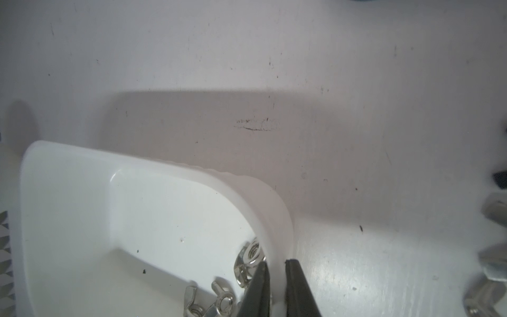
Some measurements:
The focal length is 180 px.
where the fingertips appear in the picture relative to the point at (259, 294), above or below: above
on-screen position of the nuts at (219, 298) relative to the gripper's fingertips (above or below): below
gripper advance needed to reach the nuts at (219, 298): 2.8 cm
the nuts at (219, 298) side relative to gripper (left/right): left
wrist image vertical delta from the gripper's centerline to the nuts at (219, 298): down 8.3 cm
